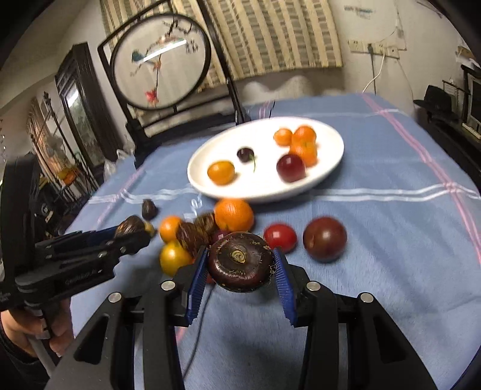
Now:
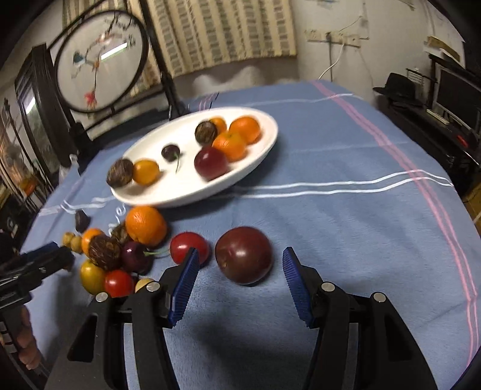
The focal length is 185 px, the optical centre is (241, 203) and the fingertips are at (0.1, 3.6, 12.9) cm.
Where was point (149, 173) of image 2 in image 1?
[227, 171]
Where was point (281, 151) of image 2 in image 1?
[345, 161]
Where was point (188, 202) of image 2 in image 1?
[275, 199]
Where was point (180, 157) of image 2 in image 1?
[255, 159]
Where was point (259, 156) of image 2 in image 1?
[334, 163]
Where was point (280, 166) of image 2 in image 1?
[346, 173]
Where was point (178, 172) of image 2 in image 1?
[254, 172]
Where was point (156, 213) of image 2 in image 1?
[247, 205]
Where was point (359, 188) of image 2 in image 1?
[408, 196]
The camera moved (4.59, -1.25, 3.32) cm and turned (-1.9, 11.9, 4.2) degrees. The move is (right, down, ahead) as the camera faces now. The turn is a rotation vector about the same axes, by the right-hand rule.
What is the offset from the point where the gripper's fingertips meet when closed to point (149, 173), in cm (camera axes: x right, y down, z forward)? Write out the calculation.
Same point in image 1: (227, 171)
Lens distortion: too large to triangulate
Estimated depth ~ 22.0 cm
Right of the camera ~ -12.1 cm
Down from the camera ~ -4.0 cm
From the fingertips = (right, down, depth) - fingertips = (-12.1, -4.0, 22.0) - (0.1, 3.6, 12.9) = (-12.2, -7.6, 9.1) cm
Would closing now pinch that exact spot? no
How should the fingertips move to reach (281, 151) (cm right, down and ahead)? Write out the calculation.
Same point in image 1: (345, 161)
Lens distortion: too large to triangulate
Estimated depth ~ 24.0 cm
Right of the camera ~ 5.4 cm
Down from the camera ~ -7.1 cm
From the fingertips = (right, down, depth) - fingertips = (5.4, -7.1, 24.0) - (0.1, 3.6, 12.9) = (5.3, -10.7, 11.1) cm
Would closing now pinch that exact spot? no
